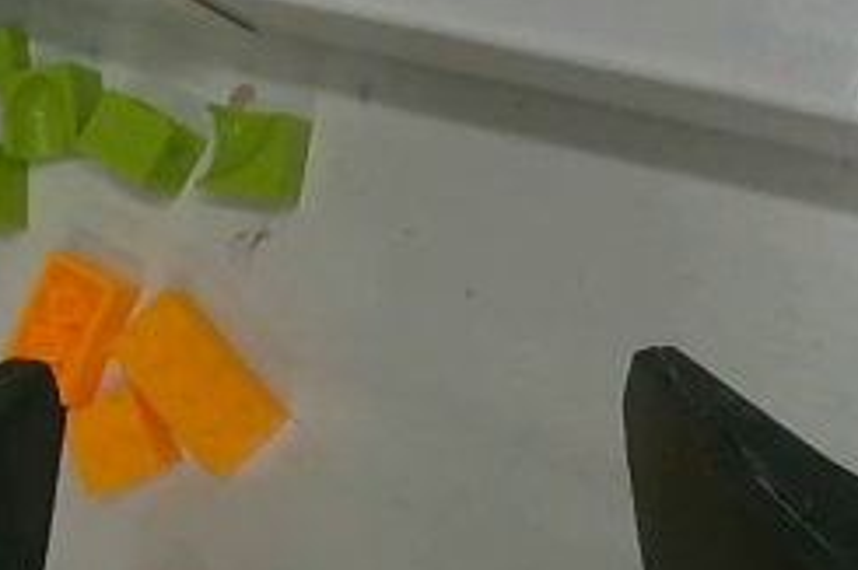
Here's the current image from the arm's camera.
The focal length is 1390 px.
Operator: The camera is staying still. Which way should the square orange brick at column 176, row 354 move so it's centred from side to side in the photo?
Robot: Right.
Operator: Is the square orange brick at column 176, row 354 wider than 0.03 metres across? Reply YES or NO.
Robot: NO.
